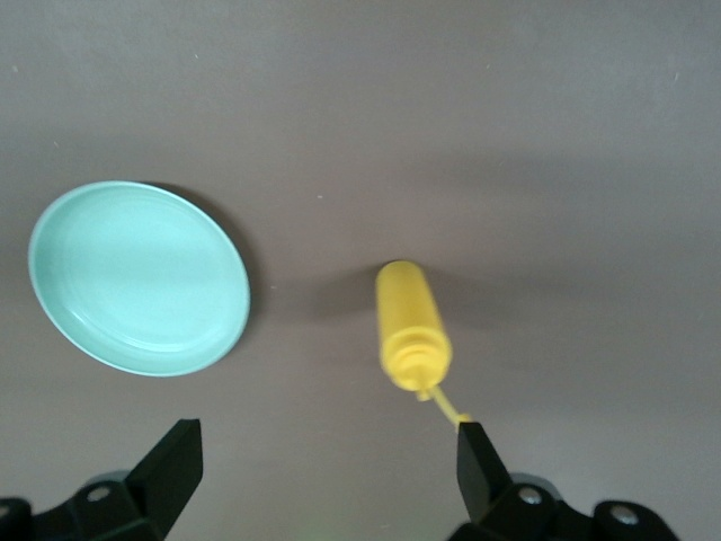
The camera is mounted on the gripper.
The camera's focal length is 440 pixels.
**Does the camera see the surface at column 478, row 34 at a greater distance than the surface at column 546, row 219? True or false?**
false

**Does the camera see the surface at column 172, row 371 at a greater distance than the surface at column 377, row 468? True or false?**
false

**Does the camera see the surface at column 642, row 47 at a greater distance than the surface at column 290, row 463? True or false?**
false

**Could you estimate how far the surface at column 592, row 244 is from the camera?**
16.3 inches

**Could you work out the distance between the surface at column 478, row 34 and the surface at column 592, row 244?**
8.5 inches

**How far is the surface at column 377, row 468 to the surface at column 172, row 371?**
10.5 inches

